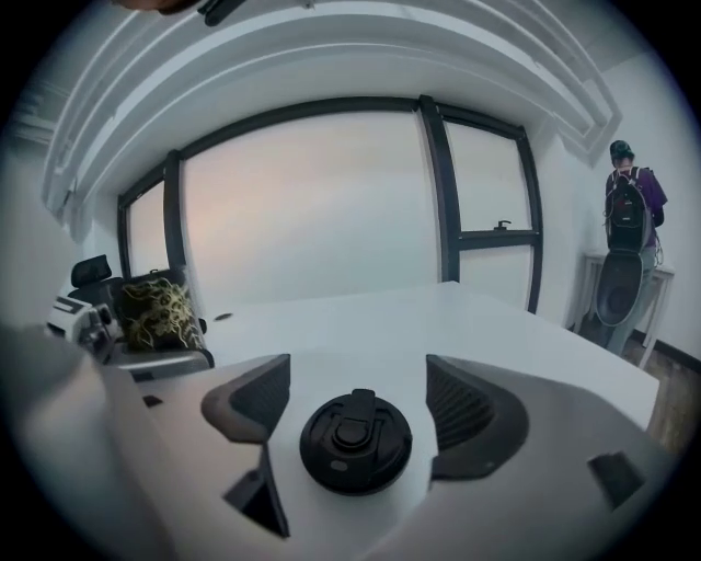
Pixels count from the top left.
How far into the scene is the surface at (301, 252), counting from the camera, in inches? Around 34.4 in.
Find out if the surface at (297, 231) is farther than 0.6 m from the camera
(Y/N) Y.
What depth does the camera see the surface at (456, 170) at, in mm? Around 802 mm.
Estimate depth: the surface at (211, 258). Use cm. Around 85.2 cm.
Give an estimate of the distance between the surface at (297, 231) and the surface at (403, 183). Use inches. Around 25.2 in.
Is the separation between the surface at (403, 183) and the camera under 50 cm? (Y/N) N.
